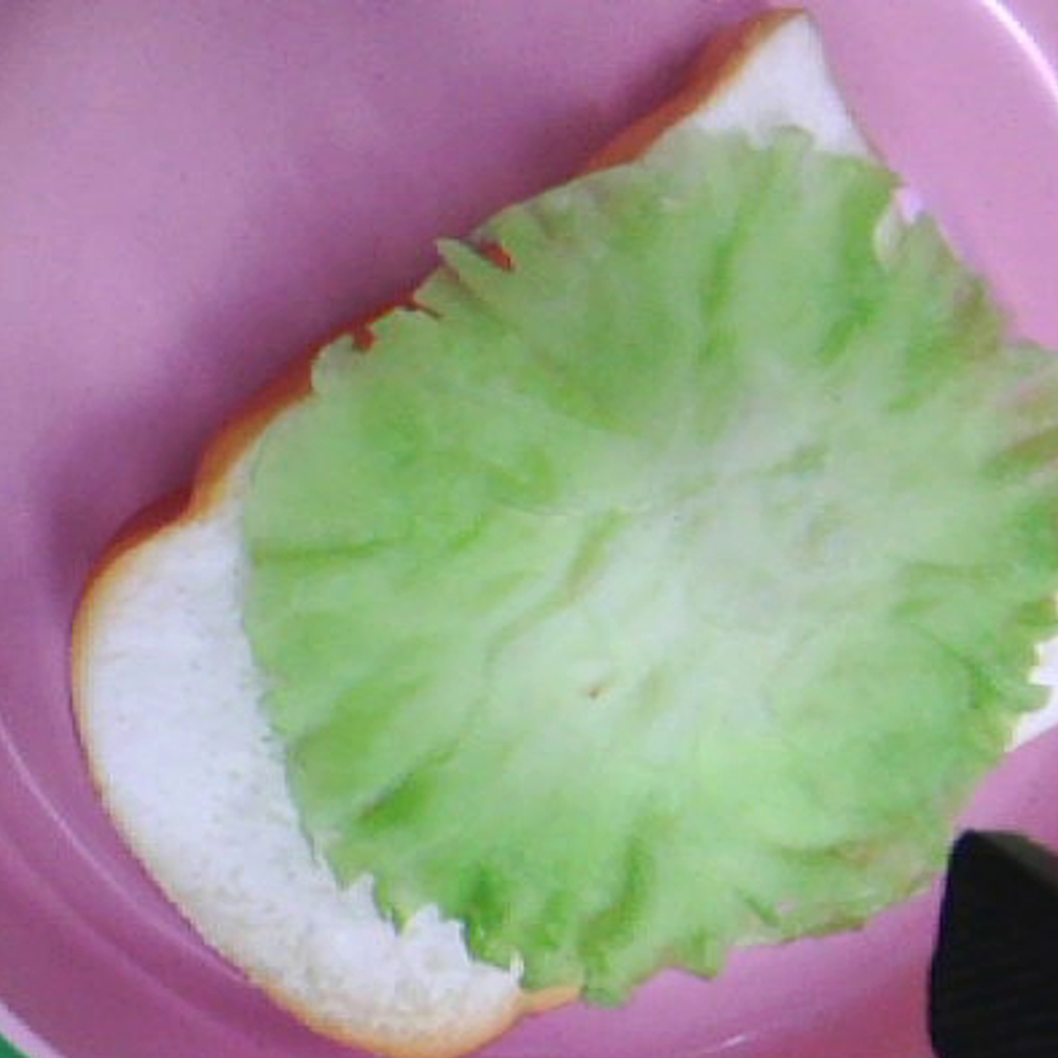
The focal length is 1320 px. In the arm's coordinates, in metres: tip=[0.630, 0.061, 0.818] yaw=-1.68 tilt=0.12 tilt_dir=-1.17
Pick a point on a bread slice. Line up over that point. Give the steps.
Bread slice: pixel (186, 758)
Spot straight below the gripper: (356, 693)
Error right in the image ~ -0.022 m
Error up in the image ~ -0.009 m
Image right, in the arm's axes = (cos(yaw), sin(yaw)) = (cos(-1.68), sin(-1.68)) = (-0.109, -0.994)
Image up, in the arm's axes = (-sin(yaw), cos(yaw)) = (0.994, -0.109)
Move = error right * image right + error up * image up = -0.022 * (-0.109, -0.994) + (-0.009) * (0.994, -0.109) = (-0.007, 0.023) m
Target = tip + move = (0.630, 0.061) + (-0.007, 0.023) = (0.623, 0.084) m
Distance to move = sqrt((-0.007)**2 + 0.023**2) = 0.024 m
Already lined up (within 0.02 m)? 0.024 >= 0.02, so no
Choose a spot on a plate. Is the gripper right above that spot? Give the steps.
Plate: pixel (98, 213)
Spot straight below the gripper: (356, 693)
Error right in the image ~ -0.033 m
Error up in the image ~ 0.060 m
Image right, in the arm's axes = (cos(yaw), sin(yaw)) = (cos(-1.68), sin(-1.68)) = (-0.109, -0.994)
Image up, in the arm's axes = (-sin(yaw), cos(yaw)) = (0.994, -0.109)
Move = error right * image right + error up * image up = -0.033 * (-0.109, -0.994) + 0.060 * (0.994, -0.109) = (0.063, 0.026) m
Target = tip + move = (0.630, 0.061) + (0.063, 0.026) = (0.693, 0.087) m
Distance to move = sqrt(0.063**2 + 0.026**2) = 0.068 m
Lined up (within 0.02 m)? 0.068 >= 0.02, so no
